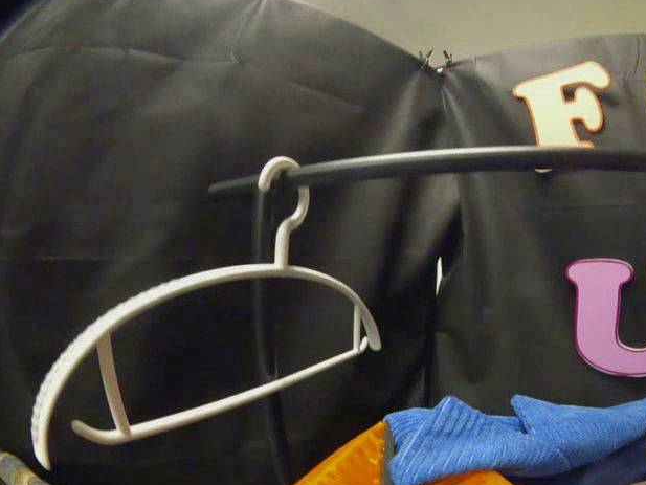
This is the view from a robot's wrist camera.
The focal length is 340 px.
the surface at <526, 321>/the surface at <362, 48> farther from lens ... The surface at <362, 48>
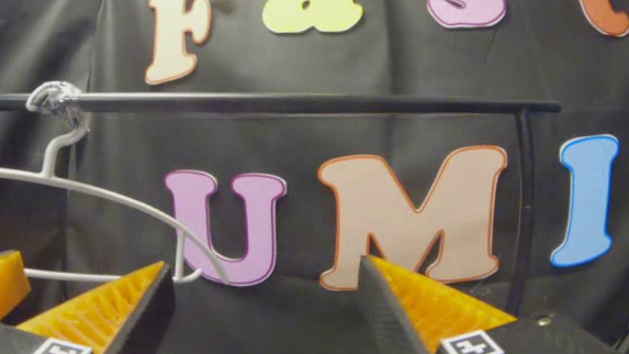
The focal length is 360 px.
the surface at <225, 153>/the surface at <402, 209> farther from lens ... The surface at <225, 153>
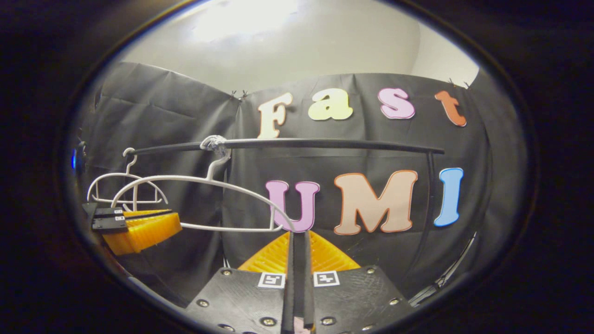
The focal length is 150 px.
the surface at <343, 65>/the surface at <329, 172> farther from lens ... The surface at <343, 65>
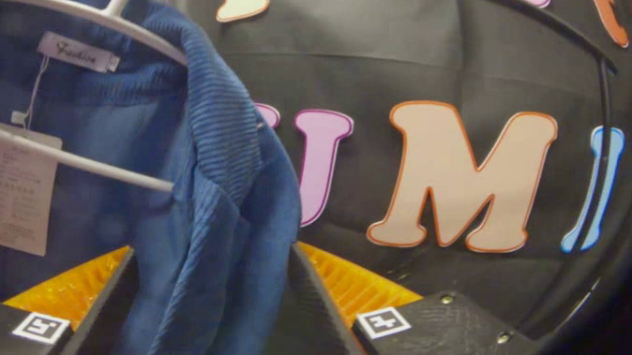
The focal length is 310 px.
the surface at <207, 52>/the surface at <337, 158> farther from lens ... The surface at <337, 158>
